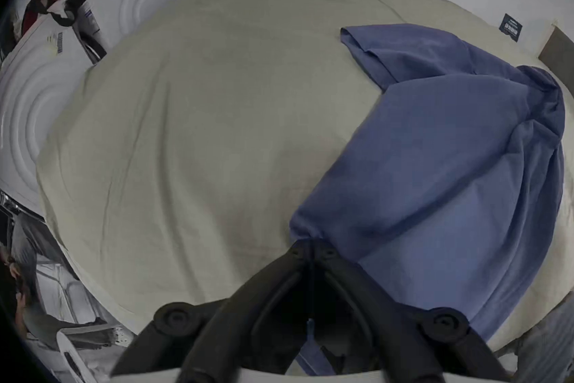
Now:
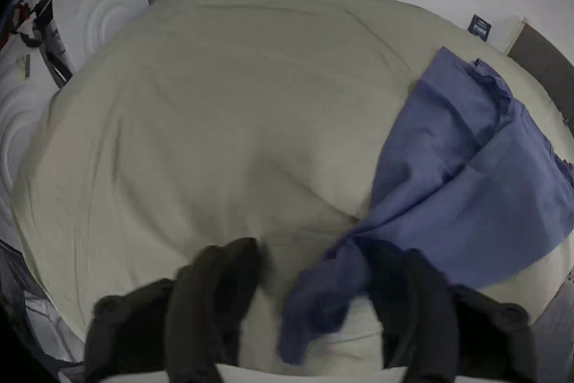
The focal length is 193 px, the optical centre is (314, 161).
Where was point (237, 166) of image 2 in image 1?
[286, 123]
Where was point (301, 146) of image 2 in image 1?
[341, 111]
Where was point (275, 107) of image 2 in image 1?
[319, 79]
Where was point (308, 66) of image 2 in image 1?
[347, 47]
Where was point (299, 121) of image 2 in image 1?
[340, 91]
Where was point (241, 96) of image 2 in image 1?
[288, 68]
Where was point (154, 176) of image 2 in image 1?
[206, 129]
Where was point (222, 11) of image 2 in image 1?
out of view
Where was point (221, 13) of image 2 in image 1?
out of view
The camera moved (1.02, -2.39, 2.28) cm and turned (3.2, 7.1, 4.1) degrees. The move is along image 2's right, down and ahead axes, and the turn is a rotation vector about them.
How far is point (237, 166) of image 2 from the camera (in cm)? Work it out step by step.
In image 1: (286, 123)
Lens distortion: small
Corrected for the turn = (286, 123) rotated by (-3.2, -7.1, -4.1) degrees = (259, 136)
Disparity in y = 136 - 166 = -30 px
Pixels from centre = 136 - 161 = -25 px
Depth = (focal length · move down - pixels from centre · move ahead) / disparity = (193 · (-2.39) - (-25) · 2.28) / (-30) = (-461.27 - (-57)) / (-30) = -404.27 / (-30) = 13.5 cm
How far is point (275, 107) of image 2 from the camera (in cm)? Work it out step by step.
In image 1: (319, 79)
Lens distortion: small
Corrected for the turn = (319, 79) rotated by (-3.2, -7.1, -4.1) degrees = (290, 92)
Disparity in x = 290 - 275 = 15 px
Pixels from centre = 290 - 314 = -24 px
Depth = (focal length · move right - pixels from centre · move ahead) / disparity = (193 · 1.02 - (-24) · 2.28) / 15 = (196.86 - (-54.72)) / 15 = 251.58 / 15 = 16.8 cm
